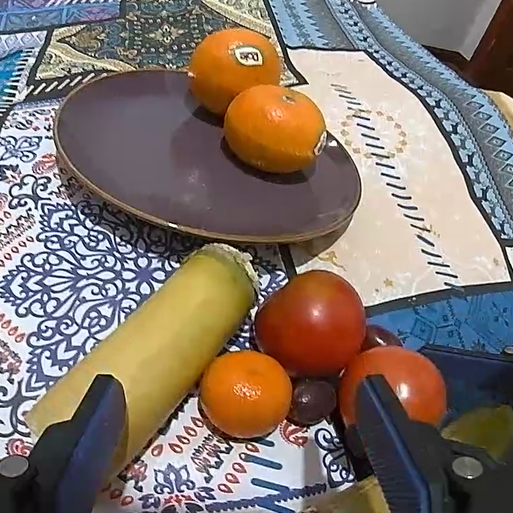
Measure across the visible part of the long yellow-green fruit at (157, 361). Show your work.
Physical size ≈ 3.6 cm
Edges: (121, 325), (189, 393)
Size in the image = √((189 - 121)² + (393 - 325)²) = 96 px
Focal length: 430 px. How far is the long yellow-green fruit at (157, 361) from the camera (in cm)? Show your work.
Distance from the camera = focal length · physical size / size in the image = 430 · 3.6 / 96 = 16.1 cm
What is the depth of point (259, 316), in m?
0.179
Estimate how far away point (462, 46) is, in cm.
190.6
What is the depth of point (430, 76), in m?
0.372
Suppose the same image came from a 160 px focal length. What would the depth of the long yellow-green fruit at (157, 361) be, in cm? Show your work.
Distance from the camera = focal length · physical size / size in the image = 160 · 3.6 / 96 = 6.0 cm
